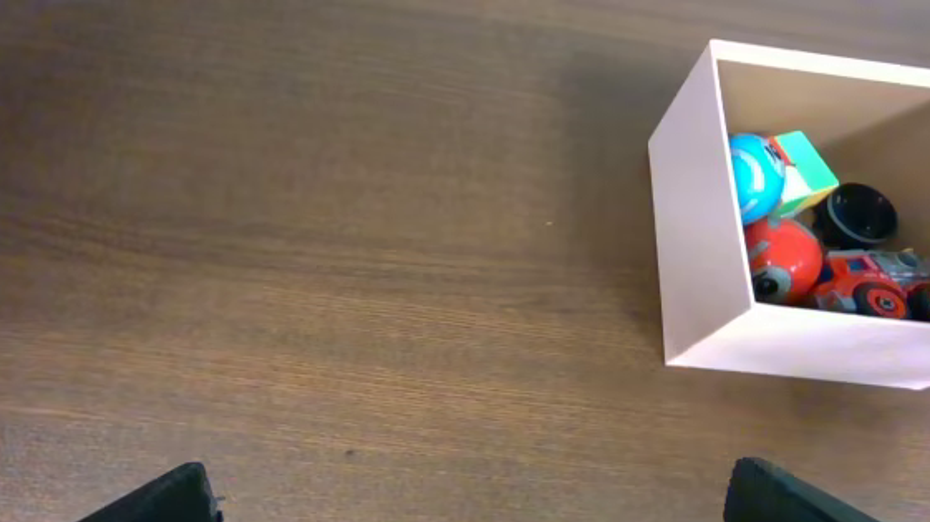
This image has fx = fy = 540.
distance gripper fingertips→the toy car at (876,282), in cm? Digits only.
35

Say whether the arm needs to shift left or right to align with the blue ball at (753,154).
right

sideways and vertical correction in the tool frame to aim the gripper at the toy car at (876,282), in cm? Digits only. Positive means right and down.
25, 7

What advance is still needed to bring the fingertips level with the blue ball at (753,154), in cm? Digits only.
27

